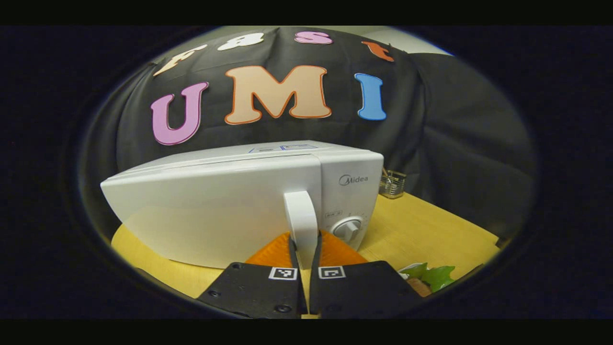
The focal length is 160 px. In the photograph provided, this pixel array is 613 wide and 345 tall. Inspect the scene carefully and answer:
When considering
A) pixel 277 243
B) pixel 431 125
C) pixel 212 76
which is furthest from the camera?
pixel 431 125

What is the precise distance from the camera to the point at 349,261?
3.42 inches

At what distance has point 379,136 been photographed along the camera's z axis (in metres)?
0.560

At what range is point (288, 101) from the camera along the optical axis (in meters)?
0.444

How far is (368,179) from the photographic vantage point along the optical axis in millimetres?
163

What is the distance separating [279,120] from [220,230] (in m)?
0.430

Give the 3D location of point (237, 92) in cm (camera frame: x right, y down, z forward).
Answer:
(-22.6, -31.0, 38.9)

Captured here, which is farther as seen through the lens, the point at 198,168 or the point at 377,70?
the point at 377,70

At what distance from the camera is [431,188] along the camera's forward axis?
63.0cm

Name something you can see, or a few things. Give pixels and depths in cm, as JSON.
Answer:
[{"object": "handle", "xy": [300, 218], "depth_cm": 11.8}, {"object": "counter", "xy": [421, 225], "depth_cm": 29.3}, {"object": "microwave", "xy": [239, 201], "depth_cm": 13.1}]

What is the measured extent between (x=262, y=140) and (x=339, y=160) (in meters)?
0.400

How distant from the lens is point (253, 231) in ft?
0.482

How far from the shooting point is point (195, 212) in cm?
12.4

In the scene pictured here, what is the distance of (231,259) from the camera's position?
0.162 m

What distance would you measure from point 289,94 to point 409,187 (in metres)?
0.773

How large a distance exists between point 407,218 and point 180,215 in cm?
47.5

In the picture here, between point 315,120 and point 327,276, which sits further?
point 315,120

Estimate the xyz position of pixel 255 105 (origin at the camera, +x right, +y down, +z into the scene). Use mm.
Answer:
(-166, -259, 426)
